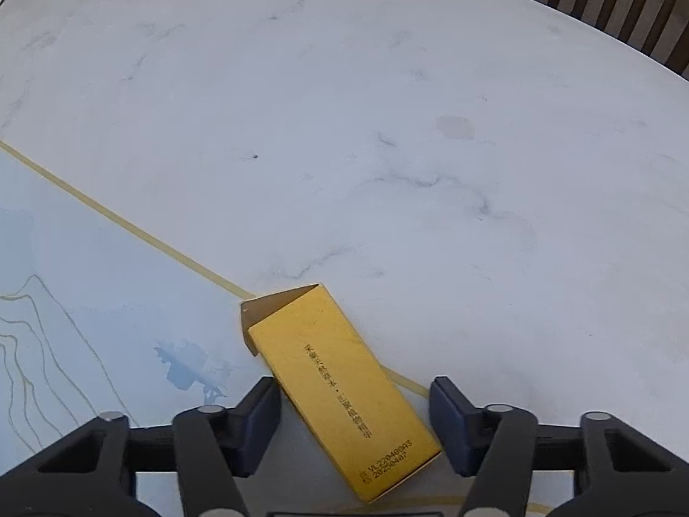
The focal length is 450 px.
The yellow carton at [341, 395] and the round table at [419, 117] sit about 0.156 m from each other.
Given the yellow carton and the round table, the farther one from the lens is the round table.
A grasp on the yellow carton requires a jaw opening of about 0.030 m.
